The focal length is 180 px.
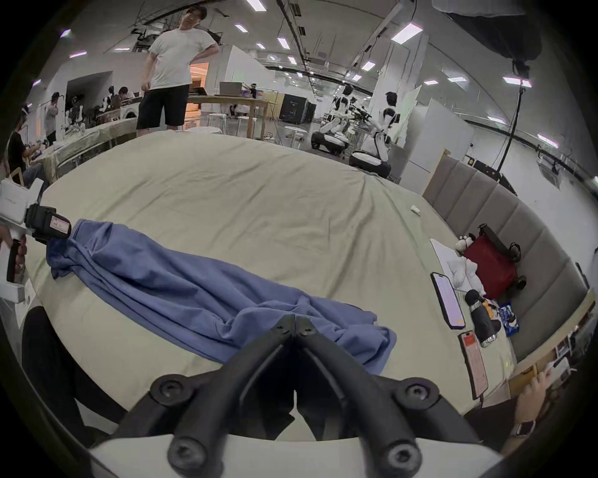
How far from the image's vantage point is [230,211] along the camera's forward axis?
0.361 meters

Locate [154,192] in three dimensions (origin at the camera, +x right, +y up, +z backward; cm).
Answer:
(-37.0, 11.8, -34.3)

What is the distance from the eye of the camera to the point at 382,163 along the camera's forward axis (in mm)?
2514

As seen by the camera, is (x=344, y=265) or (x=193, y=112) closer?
(x=344, y=265)

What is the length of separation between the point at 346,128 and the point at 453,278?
387.9 cm

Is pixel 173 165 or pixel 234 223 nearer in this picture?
pixel 234 223

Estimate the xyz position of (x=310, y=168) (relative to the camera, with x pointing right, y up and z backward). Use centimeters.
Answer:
(4.6, 29.8, -71.2)

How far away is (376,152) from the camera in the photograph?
2.875 metres

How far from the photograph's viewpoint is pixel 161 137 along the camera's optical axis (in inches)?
29.76

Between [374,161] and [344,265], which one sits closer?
[344,265]

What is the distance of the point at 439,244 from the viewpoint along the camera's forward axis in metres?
0.516

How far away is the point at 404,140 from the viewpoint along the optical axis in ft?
8.683

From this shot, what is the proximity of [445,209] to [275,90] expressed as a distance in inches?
317.60

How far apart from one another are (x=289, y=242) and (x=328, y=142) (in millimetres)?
3496

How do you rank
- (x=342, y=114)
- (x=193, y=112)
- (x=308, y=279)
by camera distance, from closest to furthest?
(x=308, y=279), (x=342, y=114), (x=193, y=112)

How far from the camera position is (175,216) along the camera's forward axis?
30.6 cm

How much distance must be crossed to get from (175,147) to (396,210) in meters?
1.001

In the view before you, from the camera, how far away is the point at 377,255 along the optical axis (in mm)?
374

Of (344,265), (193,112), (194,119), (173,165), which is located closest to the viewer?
(344,265)

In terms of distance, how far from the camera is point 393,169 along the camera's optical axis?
3.025 meters

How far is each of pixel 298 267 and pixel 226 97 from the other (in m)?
1.907

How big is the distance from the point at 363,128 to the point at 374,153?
64.2 centimetres

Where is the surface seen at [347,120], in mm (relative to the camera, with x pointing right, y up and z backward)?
(966, 2372, -2966)
